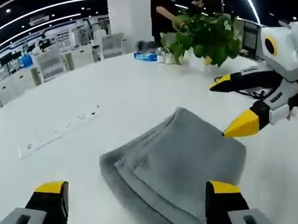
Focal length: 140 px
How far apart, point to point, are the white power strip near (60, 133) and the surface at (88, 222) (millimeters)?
230 millimeters
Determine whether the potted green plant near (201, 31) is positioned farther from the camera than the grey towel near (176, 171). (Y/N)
Y
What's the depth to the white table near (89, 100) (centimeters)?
40.6 centimeters
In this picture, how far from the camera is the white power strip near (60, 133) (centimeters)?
28.4 centimeters
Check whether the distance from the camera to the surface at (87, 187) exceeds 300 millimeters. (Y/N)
N
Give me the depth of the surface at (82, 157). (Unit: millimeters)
229 millimeters
